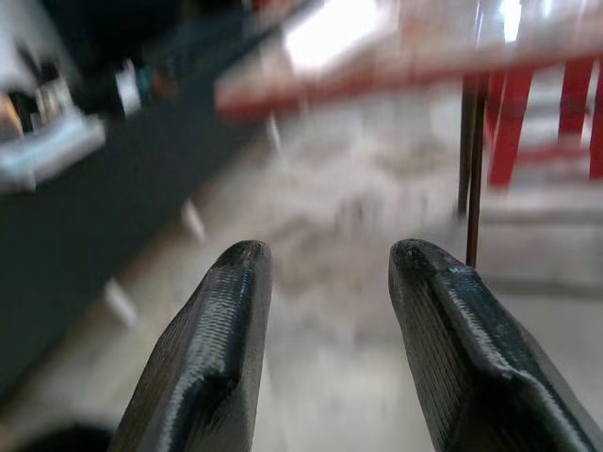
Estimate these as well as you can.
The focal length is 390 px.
depth of pixel (368, 62)
Answer: approx. 31.7 cm
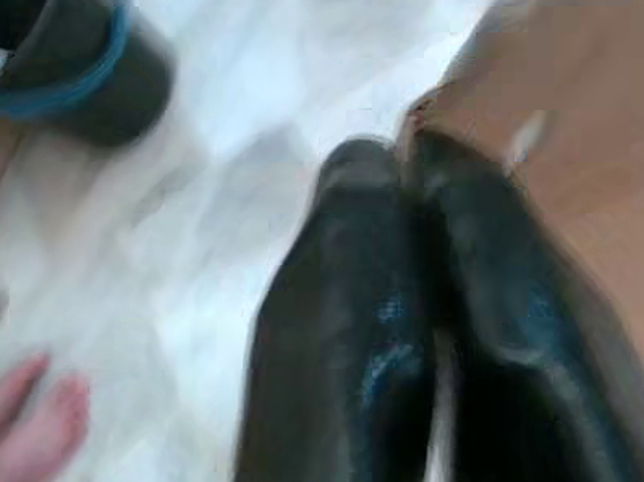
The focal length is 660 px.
depth of pixel (332, 20)
Answer: approx. 94.9 cm
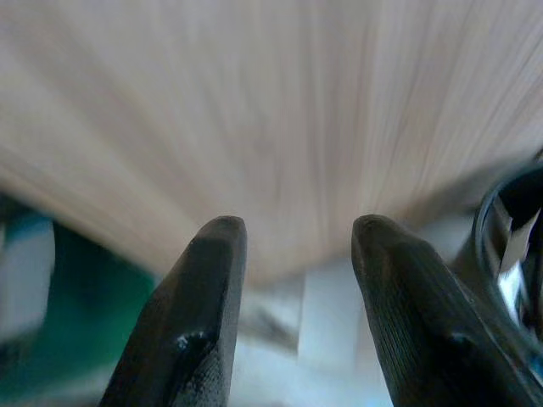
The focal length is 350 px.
depth of pixel (293, 181)
Answer: approx. 36.1 cm
